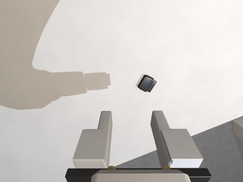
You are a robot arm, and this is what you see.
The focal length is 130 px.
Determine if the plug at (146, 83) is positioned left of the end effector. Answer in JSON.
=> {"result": false}
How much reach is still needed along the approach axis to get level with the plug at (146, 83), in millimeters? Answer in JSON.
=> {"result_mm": 103}
